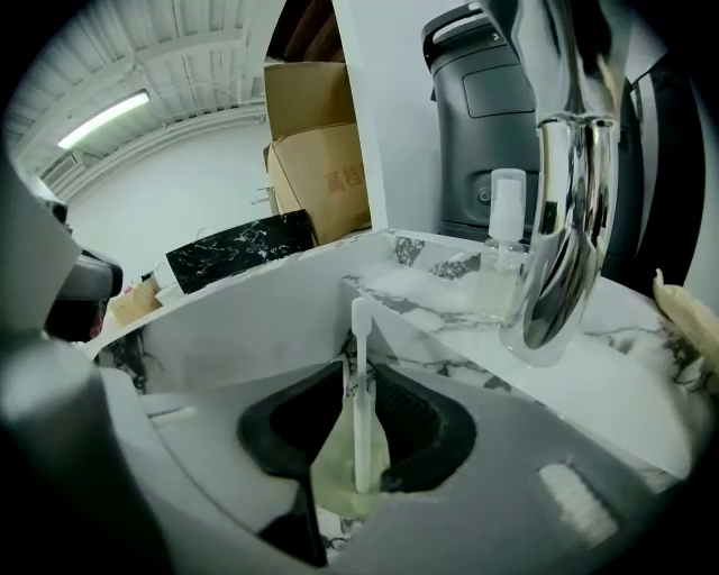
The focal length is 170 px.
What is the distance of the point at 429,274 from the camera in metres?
0.187

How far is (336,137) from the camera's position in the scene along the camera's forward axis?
55.2cm

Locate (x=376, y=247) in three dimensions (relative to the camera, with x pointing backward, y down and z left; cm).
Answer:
(-22.7, -5.0, -2.4)

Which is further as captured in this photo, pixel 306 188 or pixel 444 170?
pixel 306 188

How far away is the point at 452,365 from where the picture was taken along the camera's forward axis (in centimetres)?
10.2

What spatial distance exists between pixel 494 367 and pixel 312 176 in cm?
71.6

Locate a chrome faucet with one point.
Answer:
[562, 226]

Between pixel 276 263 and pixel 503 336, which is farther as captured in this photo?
pixel 276 263

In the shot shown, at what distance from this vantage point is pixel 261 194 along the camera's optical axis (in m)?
2.058

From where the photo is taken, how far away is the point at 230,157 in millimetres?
1679

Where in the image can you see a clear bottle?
(502, 264)

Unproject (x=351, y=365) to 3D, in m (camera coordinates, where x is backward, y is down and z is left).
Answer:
(-0.242, 0.123, 0.012)

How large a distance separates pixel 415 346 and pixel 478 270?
9.0 centimetres

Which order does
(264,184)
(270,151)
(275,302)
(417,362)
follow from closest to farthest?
(417,362)
(275,302)
(270,151)
(264,184)

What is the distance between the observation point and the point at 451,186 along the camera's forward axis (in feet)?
1.305

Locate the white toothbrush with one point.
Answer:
(360, 331)

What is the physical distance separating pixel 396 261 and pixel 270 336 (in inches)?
7.38

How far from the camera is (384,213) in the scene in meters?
0.539

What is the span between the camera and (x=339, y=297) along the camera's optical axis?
22.3 cm

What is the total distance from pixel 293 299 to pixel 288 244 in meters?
0.455
